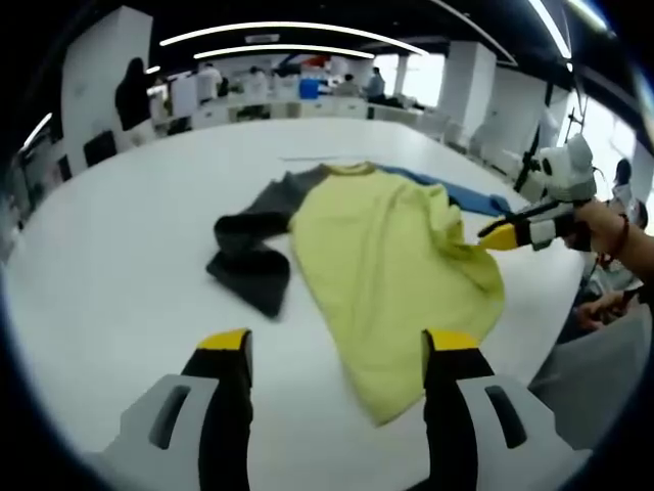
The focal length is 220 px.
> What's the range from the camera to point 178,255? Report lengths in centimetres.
Estimated at 22.6 cm.
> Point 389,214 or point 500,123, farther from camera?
That would be point 500,123.
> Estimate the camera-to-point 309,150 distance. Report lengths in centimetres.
Roughly 54.0 cm from the viewpoint.
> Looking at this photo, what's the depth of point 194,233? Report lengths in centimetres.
25.9 cm from the camera.
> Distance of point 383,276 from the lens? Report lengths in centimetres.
23.4 cm, roughly.
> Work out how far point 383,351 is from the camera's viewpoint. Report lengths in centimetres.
Maybe 16.8 cm.
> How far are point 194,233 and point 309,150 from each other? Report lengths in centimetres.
Best guess: 38.4 cm.
